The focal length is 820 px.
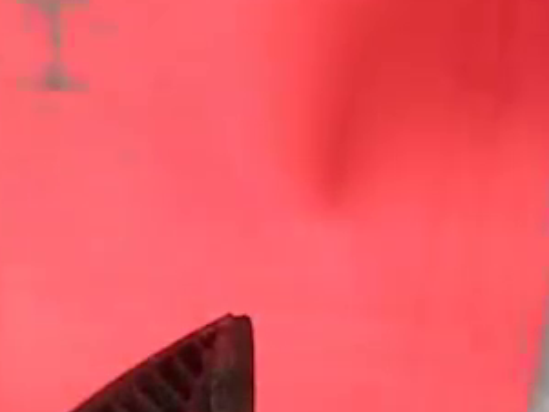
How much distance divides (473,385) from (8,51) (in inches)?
4.25

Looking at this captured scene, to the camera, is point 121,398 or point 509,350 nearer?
point 121,398

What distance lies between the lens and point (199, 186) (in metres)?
0.150

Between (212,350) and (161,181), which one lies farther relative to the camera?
(161,181)

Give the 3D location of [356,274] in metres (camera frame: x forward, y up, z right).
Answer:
(0.155, -0.013, 0.016)

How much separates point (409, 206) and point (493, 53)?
1.22 inches

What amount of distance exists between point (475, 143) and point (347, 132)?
2.3cm

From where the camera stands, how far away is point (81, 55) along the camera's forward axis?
0.143 m

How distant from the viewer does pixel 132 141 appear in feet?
0.485

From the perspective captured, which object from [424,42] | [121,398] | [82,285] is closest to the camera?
[121,398]

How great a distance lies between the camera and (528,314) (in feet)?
0.516

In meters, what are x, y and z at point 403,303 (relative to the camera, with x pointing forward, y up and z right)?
(0.157, -0.019, 0.025)

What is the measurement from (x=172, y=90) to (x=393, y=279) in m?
0.054

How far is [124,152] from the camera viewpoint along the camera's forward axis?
0.487 ft

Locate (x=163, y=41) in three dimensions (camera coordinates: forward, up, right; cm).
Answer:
(14.1, 2.8, -1.9)

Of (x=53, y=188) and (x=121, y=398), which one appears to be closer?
(x=121, y=398)

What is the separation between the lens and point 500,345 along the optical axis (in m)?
0.160

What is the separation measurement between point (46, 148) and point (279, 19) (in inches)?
1.89

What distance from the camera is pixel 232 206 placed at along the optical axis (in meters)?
0.151

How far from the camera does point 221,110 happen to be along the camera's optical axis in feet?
0.474

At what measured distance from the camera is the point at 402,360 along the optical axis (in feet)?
0.534

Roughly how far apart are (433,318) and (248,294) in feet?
0.118

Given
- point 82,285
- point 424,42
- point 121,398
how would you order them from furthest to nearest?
point 82,285, point 424,42, point 121,398
